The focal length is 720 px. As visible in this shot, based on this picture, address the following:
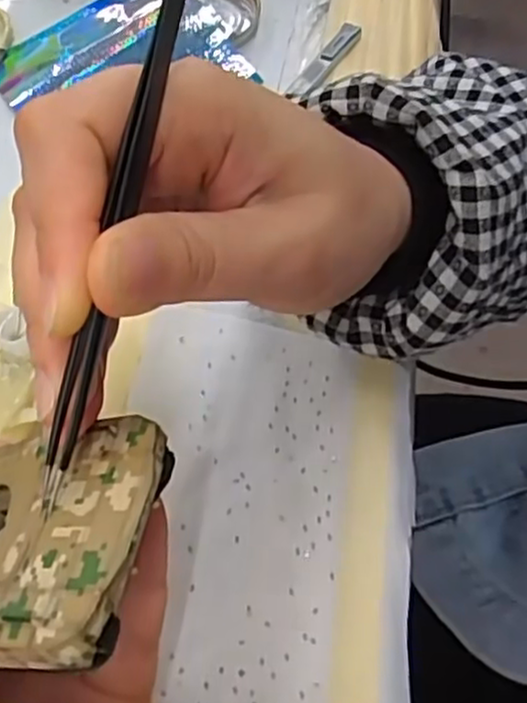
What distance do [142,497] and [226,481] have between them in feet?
0.402

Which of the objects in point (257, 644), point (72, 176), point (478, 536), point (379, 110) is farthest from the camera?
point (478, 536)

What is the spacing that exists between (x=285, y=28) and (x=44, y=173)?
12.57 inches

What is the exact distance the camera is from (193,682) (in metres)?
0.238

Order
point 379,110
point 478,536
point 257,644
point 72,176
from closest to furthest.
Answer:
point 72,176 < point 379,110 < point 257,644 < point 478,536

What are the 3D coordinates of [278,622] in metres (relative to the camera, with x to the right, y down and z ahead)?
(0.003, 0.084, 0.248)

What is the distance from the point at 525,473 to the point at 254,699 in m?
0.274

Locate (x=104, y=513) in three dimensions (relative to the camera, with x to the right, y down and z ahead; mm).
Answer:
(-33, 32, 149)

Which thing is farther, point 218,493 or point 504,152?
point 218,493

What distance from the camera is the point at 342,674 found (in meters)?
0.242

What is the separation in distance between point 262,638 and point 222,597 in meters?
0.017

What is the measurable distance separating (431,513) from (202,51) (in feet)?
0.981

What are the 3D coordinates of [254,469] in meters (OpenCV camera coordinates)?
(-0.004, 0.041, 0.272)

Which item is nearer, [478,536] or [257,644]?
[257,644]

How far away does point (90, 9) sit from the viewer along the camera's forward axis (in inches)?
15.35

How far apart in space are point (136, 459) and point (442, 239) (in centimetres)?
13.1

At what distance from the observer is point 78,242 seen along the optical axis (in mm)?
138

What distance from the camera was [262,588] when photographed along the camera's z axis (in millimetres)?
253

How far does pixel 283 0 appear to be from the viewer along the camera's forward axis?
1.380 ft

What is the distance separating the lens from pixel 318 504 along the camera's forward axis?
10.52 inches

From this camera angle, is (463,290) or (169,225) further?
(463,290)

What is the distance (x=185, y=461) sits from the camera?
0.271 m

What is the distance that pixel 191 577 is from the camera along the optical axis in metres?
0.253
